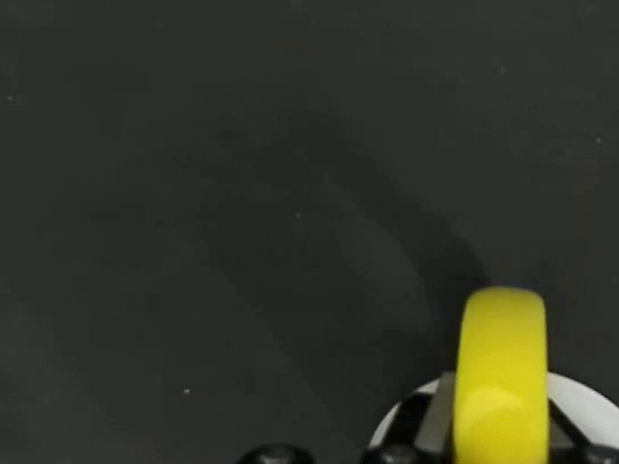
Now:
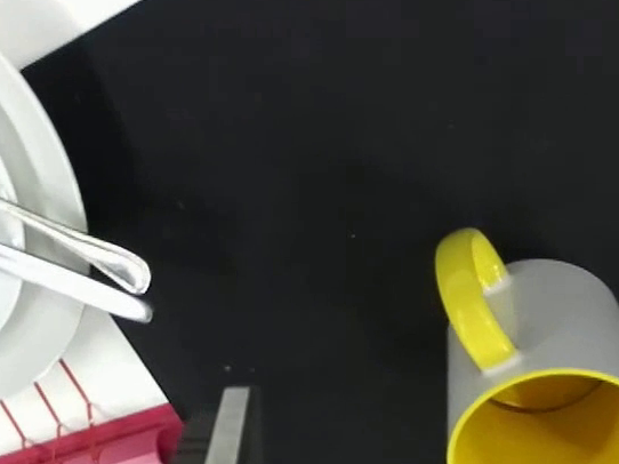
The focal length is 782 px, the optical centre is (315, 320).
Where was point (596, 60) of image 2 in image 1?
[528, 79]
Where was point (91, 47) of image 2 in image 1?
out of view
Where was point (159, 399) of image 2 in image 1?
out of view
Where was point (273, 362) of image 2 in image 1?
out of view
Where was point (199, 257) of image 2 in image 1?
out of view
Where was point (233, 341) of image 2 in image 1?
out of view
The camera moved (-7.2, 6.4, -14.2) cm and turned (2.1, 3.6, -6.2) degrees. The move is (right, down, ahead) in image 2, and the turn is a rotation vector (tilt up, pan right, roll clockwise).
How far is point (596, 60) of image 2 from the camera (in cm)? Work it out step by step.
Same point in image 1: (528, 79)
Lens distortion: small
Corrected for the turn = (528, 79) rotated by (-2.1, -3.6, 6.2) degrees = (497, 135)
Shift in x = 497 - 596 = -99 px
Pixels from centre = 497 - 315 = 182 px
Depth = (focal length * move right - pixels from centre * move ahead) / shift = (782 * (-7.2) - 182 * (-14.2)) / (-99) = (-5630.4 - (-2584.4)) / (-99) = -3046 / (-99) = 30.8 cm
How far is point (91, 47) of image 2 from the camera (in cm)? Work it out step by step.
Same point in image 1: out of view, so can't triangulate
Depth by eye ~ 34.5 cm
